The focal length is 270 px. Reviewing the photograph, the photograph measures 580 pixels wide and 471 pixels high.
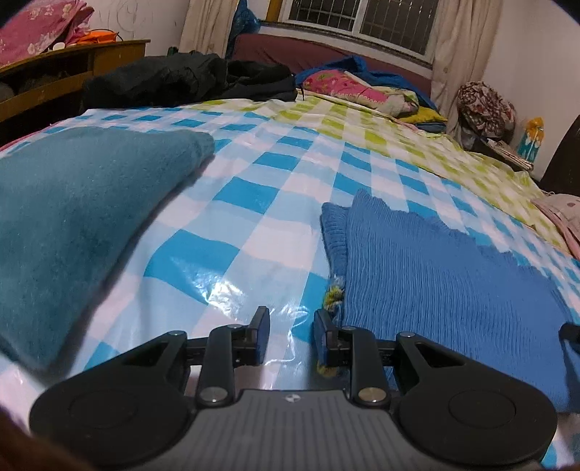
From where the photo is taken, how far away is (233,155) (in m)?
0.340

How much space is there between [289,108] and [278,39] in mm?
1488

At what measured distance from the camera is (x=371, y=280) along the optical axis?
17.6cm

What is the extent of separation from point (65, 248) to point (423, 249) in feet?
0.896

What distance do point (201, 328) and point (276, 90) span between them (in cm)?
80.1

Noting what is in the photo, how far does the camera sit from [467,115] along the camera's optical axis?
1.388 m

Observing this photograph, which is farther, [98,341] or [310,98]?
[310,98]

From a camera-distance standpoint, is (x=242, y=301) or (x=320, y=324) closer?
(x=320, y=324)

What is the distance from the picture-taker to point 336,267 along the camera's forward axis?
0.621 feet

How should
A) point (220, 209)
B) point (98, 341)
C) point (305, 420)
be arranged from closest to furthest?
point (305, 420) < point (98, 341) < point (220, 209)

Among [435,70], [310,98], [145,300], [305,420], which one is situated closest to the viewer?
[305,420]

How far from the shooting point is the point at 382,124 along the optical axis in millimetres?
819

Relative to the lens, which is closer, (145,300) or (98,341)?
(98,341)

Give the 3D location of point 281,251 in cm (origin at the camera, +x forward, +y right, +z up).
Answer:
(20.8, -0.9, 0.1)

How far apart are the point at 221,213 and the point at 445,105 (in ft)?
6.640

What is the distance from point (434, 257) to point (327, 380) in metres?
0.151

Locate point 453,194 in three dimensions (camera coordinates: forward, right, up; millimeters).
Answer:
(438, 306, 111)

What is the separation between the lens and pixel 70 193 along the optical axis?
4.88 inches

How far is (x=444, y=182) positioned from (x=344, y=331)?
0.501m

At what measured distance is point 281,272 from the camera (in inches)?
7.44

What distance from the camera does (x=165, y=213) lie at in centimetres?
21.4

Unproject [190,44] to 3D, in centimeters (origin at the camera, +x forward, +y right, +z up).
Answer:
(145.2, -77.2, 156.3)

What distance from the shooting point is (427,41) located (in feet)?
4.798
